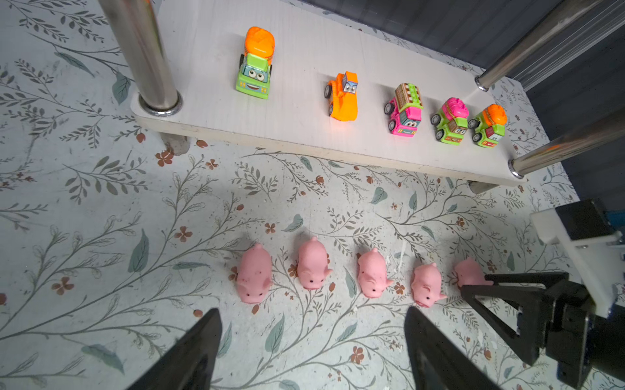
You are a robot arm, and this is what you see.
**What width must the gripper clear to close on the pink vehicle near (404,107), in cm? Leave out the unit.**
4.2

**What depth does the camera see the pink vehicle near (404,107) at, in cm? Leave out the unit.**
24.7

